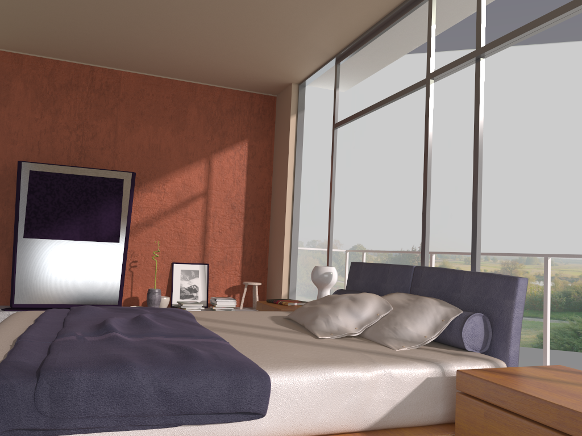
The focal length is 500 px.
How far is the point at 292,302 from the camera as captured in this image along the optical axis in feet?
13.9

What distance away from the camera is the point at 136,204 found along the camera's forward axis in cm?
617

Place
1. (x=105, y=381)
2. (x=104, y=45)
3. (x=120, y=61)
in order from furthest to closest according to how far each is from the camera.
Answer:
(x=120, y=61) > (x=104, y=45) > (x=105, y=381)

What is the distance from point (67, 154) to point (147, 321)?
410 centimetres

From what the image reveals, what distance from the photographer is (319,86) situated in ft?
21.2

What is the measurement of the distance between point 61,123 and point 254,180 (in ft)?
8.00

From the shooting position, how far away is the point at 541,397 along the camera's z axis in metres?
1.65

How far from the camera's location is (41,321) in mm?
2604

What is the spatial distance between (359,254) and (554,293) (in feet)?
26.5

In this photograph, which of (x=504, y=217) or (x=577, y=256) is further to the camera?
(x=504, y=217)

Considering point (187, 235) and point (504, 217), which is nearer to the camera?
point (187, 235)

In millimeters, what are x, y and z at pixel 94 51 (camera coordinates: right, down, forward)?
(-2216, -1871, 5672)

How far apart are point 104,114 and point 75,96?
14.6 inches

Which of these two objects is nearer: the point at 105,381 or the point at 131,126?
the point at 105,381

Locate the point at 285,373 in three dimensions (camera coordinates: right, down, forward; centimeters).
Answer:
(-2, 58, 187)

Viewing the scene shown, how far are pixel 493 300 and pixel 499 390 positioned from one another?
775mm

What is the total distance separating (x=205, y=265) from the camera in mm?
6431

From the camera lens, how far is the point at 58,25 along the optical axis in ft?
16.5

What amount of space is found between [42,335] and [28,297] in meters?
3.48

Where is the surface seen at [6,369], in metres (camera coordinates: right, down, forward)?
(-0.90, 0.48, 1.60)

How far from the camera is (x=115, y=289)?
18.3 ft

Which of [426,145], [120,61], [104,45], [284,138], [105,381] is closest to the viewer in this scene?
[105,381]

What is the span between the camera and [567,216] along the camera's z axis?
20.5 meters
